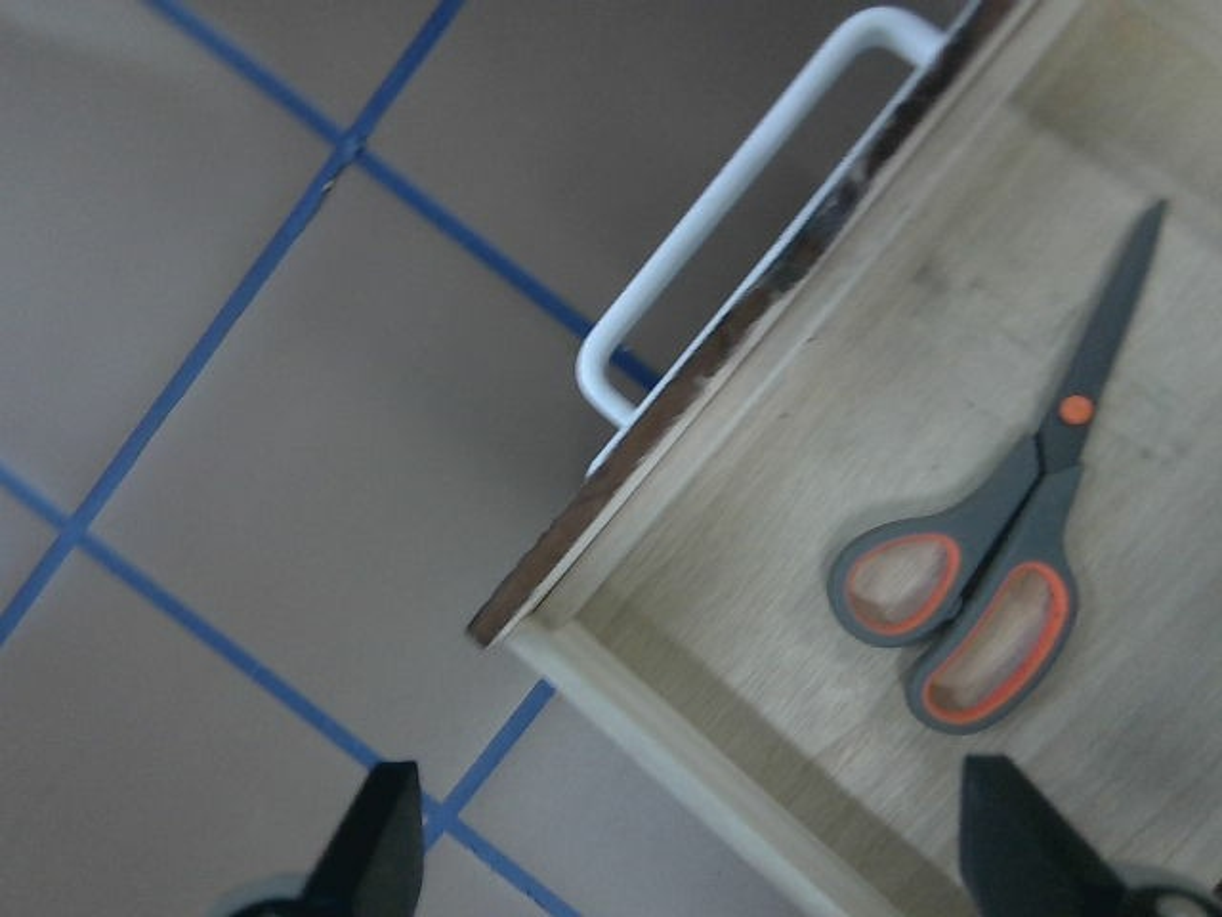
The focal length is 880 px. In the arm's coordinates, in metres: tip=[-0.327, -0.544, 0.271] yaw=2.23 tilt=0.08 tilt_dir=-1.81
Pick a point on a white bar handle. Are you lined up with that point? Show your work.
White bar handle: at (812, 85)
Where the gripper would land: (672, 595)
Error right in the picture ≈ 0.048 m
Error up in the picture ≈ 0.175 m
Picture right, in the arm's axes = (cos(yaw), sin(yaw)) = (cos(2.23), sin(2.23)) = (-0.612, 0.790)
Picture up, in the arm's axes = (-sin(yaw), cos(yaw)) = (-0.790, -0.612)
Move = error right × picture right + error up × picture up = 0.048 × (-0.612, 0.790) + 0.175 × (-0.790, -0.612) = (-0.168, -0.069) m
Goal = tip + move = (-0.327, -0.544) + (-0.168, -0.069) = (-0.495, -0.613) m
Length of the move = √((-0.168)² + (-0.069)²) = 0.182 m
Lined up (within 0.02 m)? 0.182 ≥ 0.02, so no
